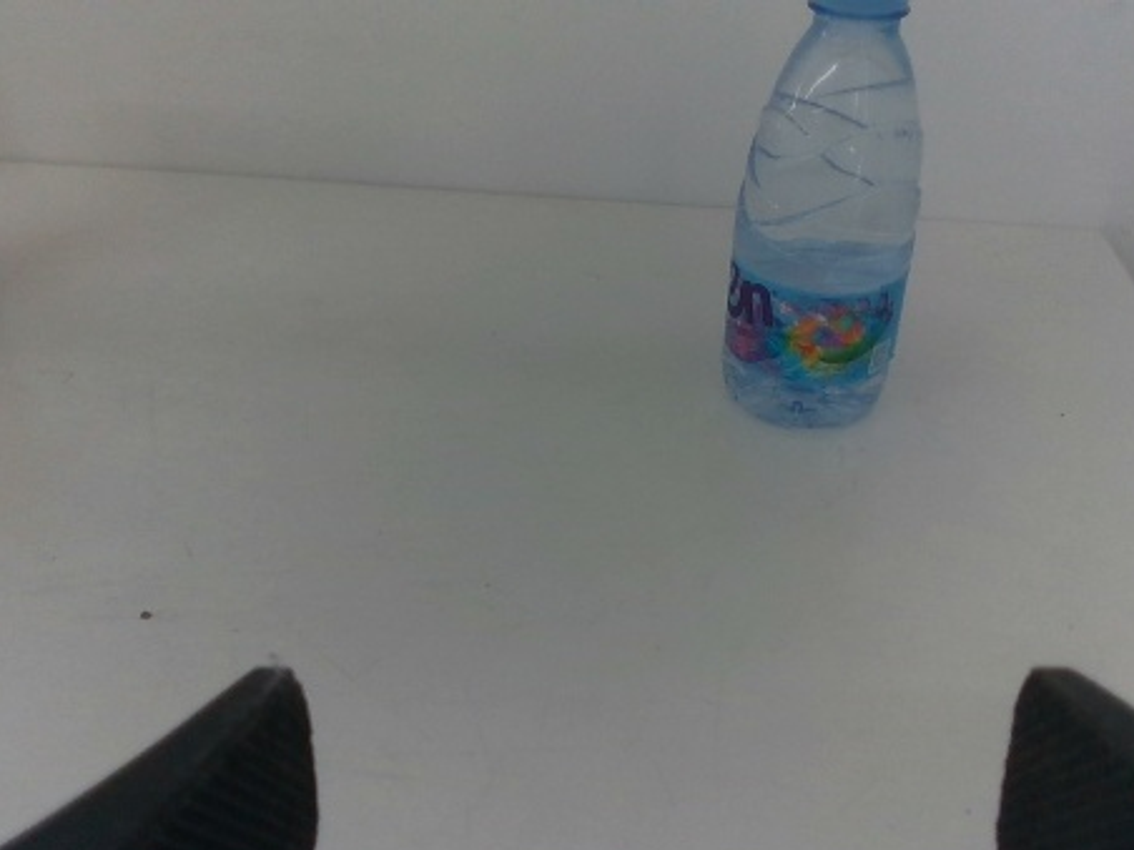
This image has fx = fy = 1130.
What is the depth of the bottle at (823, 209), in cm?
40.0
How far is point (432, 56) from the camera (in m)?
0.59
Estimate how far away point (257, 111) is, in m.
0.61
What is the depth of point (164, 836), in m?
0.08
